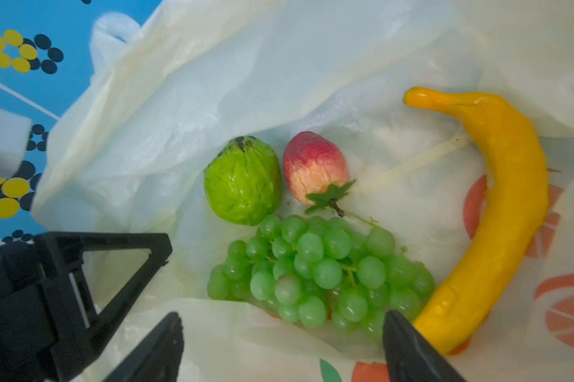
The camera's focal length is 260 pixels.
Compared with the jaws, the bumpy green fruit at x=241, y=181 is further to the left in the image.
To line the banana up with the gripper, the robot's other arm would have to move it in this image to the left.
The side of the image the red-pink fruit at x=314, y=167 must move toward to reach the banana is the right.
